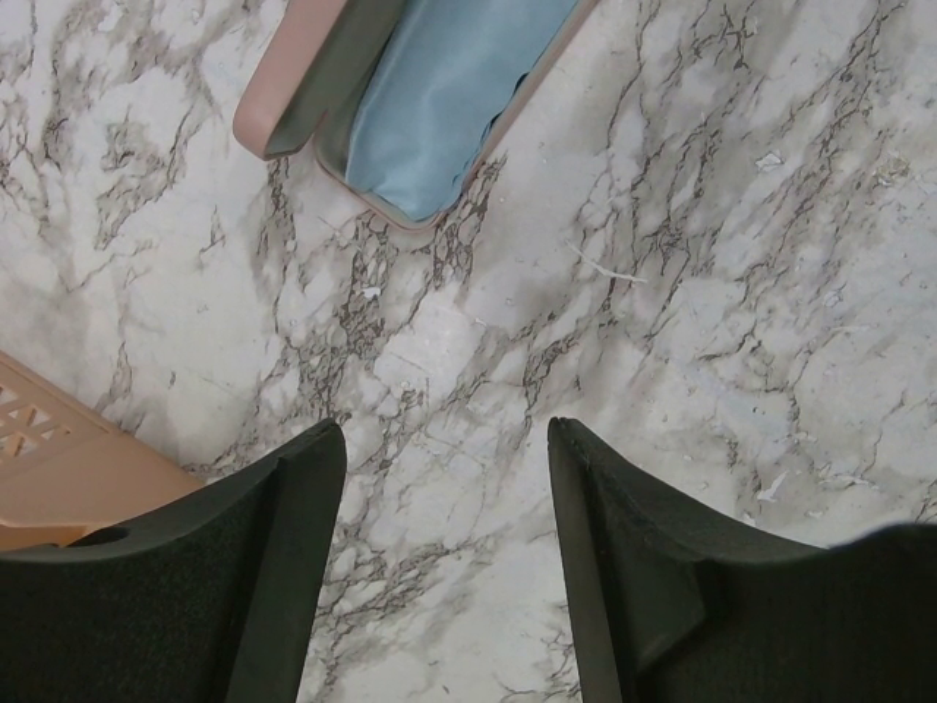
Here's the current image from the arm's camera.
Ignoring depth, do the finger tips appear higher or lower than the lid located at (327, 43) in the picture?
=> In the picture, the finger tips appear lower than the lid located at (327, 43).
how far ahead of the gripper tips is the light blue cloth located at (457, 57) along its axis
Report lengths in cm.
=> I'd say 18.4 cm.
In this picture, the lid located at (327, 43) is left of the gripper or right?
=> Left, judging by the image.
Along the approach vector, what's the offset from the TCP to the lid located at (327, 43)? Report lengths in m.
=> That'd be 0.120 m.
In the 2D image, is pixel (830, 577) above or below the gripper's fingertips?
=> In the 2D image, pixel (830, 577) is below the gripper's fingertips.
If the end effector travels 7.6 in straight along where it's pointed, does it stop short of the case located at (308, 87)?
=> No.
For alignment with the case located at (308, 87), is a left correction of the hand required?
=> Yes.
